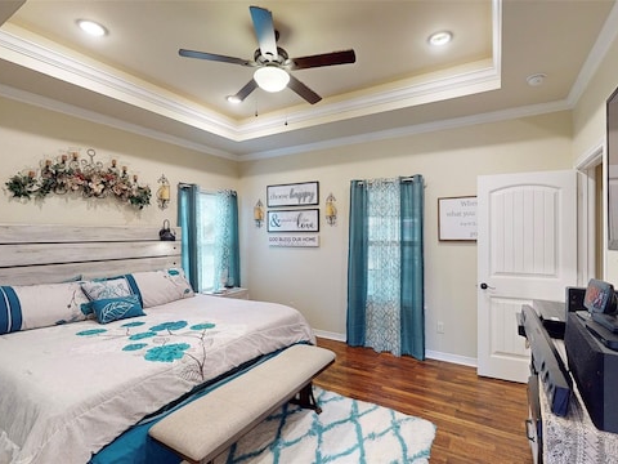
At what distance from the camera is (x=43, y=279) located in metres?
2.87

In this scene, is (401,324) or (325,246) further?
(325,246)

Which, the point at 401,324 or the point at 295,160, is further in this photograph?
the point at 295,160

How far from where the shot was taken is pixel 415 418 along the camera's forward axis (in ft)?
7.37

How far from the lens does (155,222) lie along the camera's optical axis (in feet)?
12.5

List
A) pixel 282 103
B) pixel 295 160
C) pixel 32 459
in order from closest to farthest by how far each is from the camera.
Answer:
pixel 32 459 < pixel 282 103 < pixel 295 160

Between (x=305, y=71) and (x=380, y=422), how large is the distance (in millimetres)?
2948

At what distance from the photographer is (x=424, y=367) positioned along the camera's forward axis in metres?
3.10

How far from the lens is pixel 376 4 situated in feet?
6.55

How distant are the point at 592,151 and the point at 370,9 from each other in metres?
1.82

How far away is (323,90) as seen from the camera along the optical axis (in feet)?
10.5

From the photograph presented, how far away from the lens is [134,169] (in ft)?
11.9

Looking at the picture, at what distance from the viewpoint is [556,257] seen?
8.36ft

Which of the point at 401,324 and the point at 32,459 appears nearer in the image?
the point at 32,459

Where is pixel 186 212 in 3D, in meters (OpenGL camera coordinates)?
(-1.53, 0.25, -4.05)

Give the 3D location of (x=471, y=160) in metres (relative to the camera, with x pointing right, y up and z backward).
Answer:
(1.72, 0.75, -3.13)

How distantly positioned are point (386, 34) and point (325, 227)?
231 cm

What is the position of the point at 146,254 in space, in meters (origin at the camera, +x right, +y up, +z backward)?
(-1.79, -0.25, -3.60)

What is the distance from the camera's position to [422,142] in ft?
11.1

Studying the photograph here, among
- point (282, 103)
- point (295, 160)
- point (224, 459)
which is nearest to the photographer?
point (224, 459)

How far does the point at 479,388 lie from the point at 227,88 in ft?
12.2

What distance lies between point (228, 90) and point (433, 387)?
349 cm

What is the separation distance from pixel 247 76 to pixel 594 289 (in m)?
3.01
